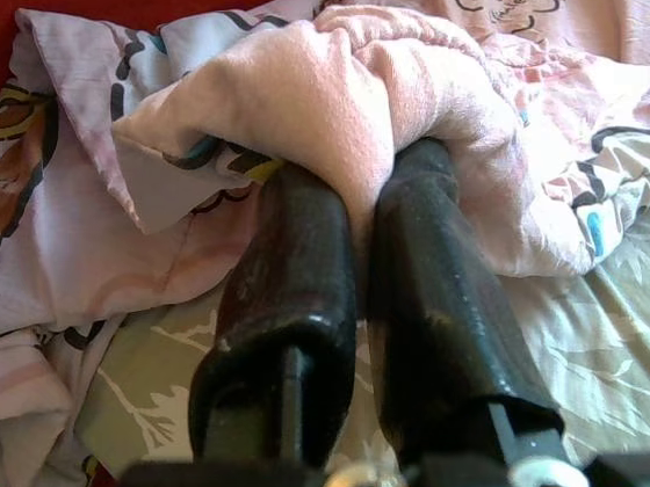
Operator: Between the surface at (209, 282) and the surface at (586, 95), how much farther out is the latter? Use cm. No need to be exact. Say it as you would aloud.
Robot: six centimetres
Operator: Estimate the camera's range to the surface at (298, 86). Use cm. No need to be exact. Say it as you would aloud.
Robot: seven centimetres
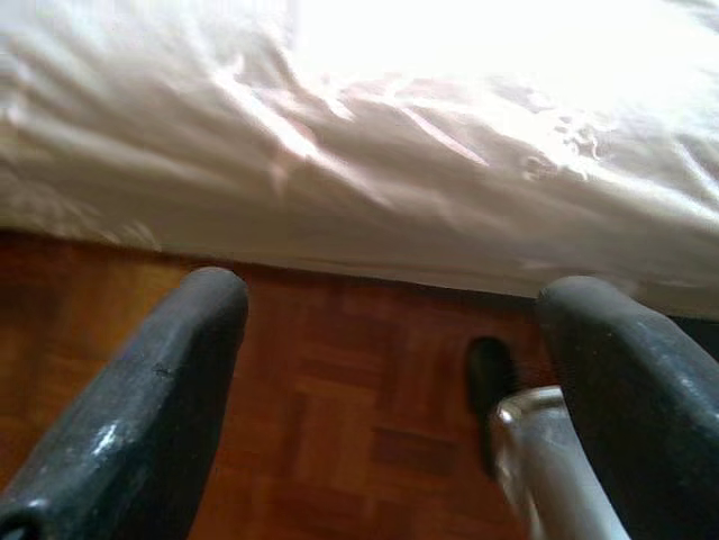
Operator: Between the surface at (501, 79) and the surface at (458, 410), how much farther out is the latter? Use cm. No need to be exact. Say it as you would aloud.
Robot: forty-five centimetres
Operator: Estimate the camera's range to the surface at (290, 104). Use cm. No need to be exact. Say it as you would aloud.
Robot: twenty-six centimetres
